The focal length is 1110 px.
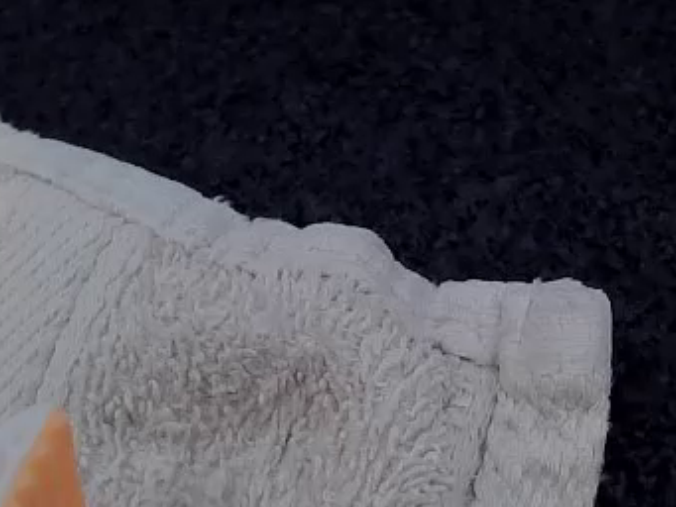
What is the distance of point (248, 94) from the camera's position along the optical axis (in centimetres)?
15.0

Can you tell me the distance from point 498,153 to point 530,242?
0.044 feet

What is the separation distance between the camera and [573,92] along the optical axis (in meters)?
0.14

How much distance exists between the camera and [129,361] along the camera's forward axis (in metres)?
0.13

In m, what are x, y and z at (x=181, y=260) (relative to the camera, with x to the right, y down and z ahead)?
(-0.019, 0.001, 0.132)

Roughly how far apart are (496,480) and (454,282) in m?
0.03

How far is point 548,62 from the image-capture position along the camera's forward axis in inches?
5.56

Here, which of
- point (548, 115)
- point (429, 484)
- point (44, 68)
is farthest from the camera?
point (44, 68)

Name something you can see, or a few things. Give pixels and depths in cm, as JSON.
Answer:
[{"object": "slightly rumpled hem", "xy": [310, 248], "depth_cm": 12.9}]

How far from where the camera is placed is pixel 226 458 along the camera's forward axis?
0.397 ft

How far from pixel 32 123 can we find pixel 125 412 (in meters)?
0.05

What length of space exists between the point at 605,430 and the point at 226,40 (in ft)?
0.26

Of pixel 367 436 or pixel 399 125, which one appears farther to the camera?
pixel 399 125

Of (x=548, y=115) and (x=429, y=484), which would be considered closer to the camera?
(x=429, y=484)

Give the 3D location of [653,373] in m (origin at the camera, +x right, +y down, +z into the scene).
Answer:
(0.035, 0.013, 0.118)

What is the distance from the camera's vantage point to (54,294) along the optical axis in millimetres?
135

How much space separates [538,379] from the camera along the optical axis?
0.381ft

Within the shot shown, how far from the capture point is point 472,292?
125 millimetres
